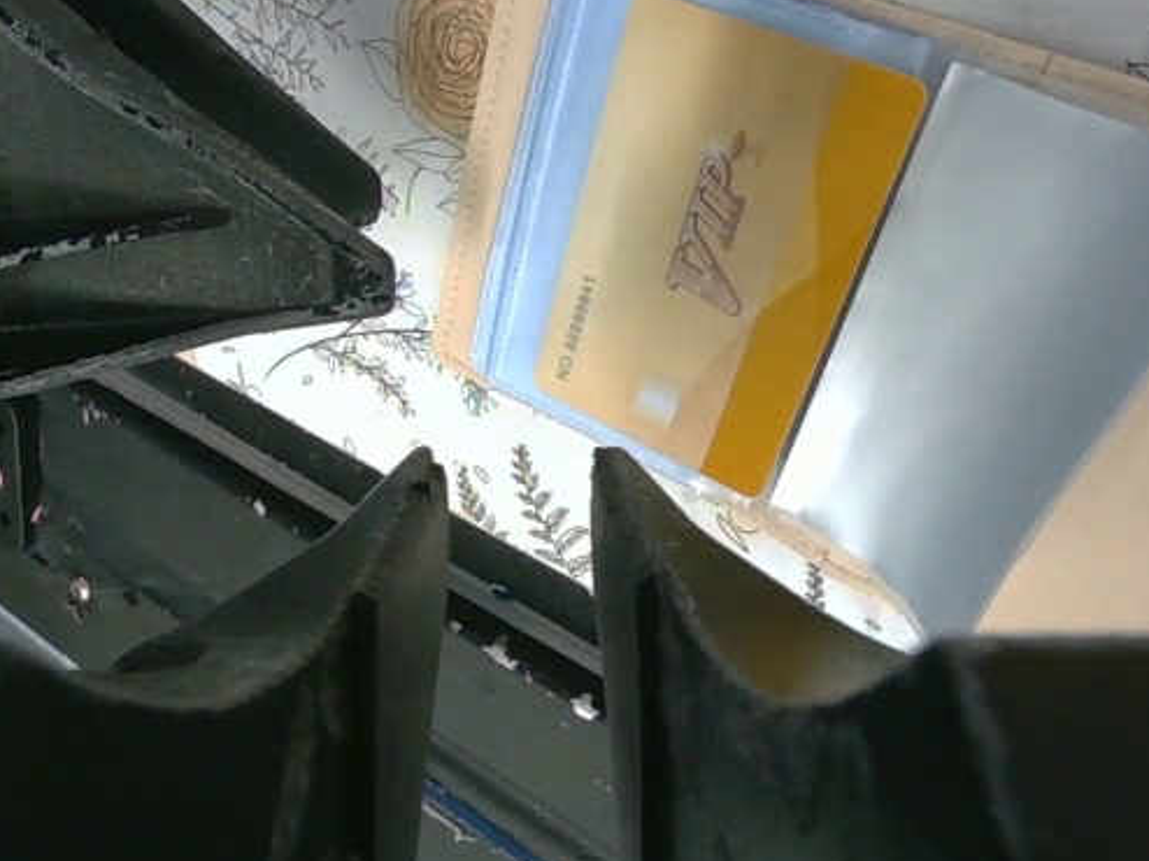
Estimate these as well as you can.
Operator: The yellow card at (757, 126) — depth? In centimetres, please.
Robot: 17.6 centimetres
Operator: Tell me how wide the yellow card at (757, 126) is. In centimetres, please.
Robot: 5.4 centimetres
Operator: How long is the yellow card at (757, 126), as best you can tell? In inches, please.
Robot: 3.3 inches
